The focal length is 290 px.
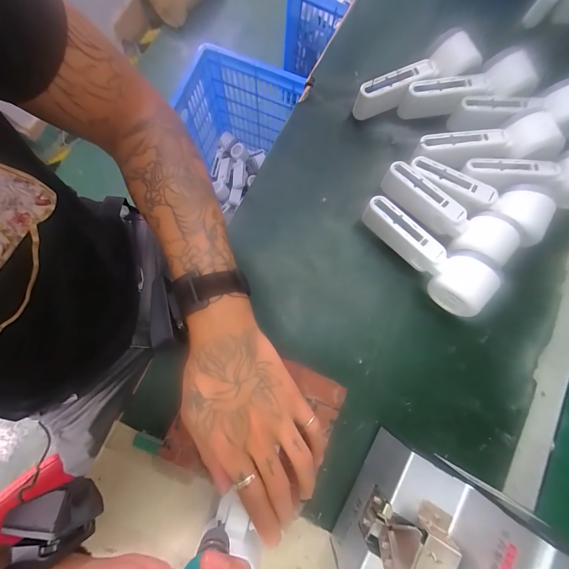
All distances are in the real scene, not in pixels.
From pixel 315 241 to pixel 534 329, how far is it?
0.894 ft

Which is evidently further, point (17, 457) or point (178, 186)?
point (17, 457)

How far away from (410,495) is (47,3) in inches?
18.19

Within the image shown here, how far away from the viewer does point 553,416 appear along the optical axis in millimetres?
327

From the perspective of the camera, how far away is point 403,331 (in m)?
0.339

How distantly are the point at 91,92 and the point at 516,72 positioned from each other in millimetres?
453

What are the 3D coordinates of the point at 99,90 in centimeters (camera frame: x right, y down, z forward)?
(-15.3, -16.1, 23.7)

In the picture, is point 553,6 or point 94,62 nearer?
point 94,62

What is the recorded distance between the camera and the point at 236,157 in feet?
3.317

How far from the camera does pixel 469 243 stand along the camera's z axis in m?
0.312

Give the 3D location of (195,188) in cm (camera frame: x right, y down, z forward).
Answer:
(-8.5, -9.2, 27.4)

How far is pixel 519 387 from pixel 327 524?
10.14 inches

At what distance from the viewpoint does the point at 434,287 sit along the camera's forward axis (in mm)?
319

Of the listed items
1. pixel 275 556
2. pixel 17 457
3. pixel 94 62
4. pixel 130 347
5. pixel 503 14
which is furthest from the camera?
pixel 17 457

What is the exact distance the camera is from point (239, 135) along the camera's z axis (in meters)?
1.024

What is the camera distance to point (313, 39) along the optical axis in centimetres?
87.2

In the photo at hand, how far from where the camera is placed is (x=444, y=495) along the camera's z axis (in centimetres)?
23.4

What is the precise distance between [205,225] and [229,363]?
4.97 inches

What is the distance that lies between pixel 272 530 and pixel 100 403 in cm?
33.8

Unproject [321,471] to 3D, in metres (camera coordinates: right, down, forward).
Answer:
(0.039, 0.200, 0.308)

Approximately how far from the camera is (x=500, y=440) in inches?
12.45

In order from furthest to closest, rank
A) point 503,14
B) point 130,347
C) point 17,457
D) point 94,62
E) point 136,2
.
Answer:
1. point 136,2
2. point 17,457
3. point 503,14
4. point 130,347
5. point 94,62

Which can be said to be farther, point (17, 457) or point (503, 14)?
point (17, 457)
